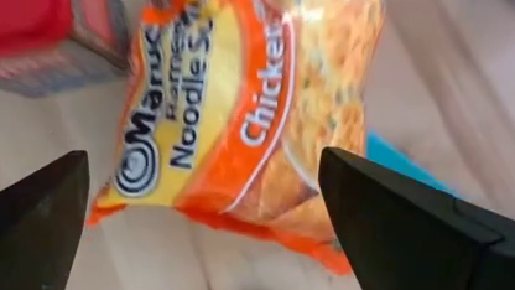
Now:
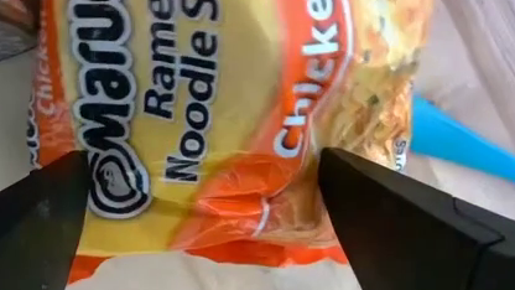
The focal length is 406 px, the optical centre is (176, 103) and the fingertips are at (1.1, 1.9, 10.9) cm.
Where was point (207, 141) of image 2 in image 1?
[197, 133]
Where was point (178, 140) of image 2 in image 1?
[180, 134]
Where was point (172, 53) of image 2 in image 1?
[175, 80]
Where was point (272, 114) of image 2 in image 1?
[239, 112]
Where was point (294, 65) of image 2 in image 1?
[253, 82]
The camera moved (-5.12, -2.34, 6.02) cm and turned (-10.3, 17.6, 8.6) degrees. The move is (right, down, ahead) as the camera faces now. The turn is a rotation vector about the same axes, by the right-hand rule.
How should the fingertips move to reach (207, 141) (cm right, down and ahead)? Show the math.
In image 1: (197, 133)
Lens distortion: small
Without the rotation = (197, 133) rotated by (10.3, -17.6, -8.6) degrees = (69, 65)
Shift in x = 69 - 207 = -138 px
Pixels from centre = 69 - 176 = -107 px
Depth = (focal length · move right - pixels from centre · move ahead) / shift = (406 · (-5.12) - (-107) · 6.02) / (-138) = (-2078.72 - (-644.14)) / (-138) = -1434.58 / (-138) = 10.4 cm
Right of the camera = (x - centre x) · depth / focal length = (207 - 176) · 10.4 / 406 = 0.8 cm
Down from the camera = (y - centre y) · depth / focal length = (141 - 103) · 10.4 / 406 = 1.0 cm
From the fingertips = (right, down, depth) - fingertips = (0.8, 1.0, 10.4) - (1.1, 1.9, 10.9) = (-0.3, -0.9, -0.5) cm
Would closing now pinch that exact spot? yes
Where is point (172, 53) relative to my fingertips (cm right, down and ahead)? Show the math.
In image 1: (175, 80)
Lens distortion: small
Without the rotation = (175, 80) rotated by (10.3, -17.6, -8.6) degrees = (35, 12)
Shift in x = 35 - 172 = -137 px
Pixels from centre = 35 - 176 = -141 px
Depth = (focal length · move right - pixels from centre · move ahead) / shift = (406 · (-5.12) - (-141) · 6.02) / (-137) = (-2078.72 - (-848.82)) / (-137) = -1229.9 / (-137) = 9.0 cm
Right of the camera = (x - centre x) · depth / focal length = (172 - 176) · 9.0 / 406 = -0.1 cm
Down from the camera = (y - centre y) · depth / focal length = (53 - 103) · 9.0 / 406 = -1.1 cm
From the fingertips = (right, down, depth) - fingertips = (-0.1, -1.1, 9.0) - (1.1, 1.9, 10.9) = (-1.2, -3.0, -1.9) cm
Would closing now pinch that exact spot? no
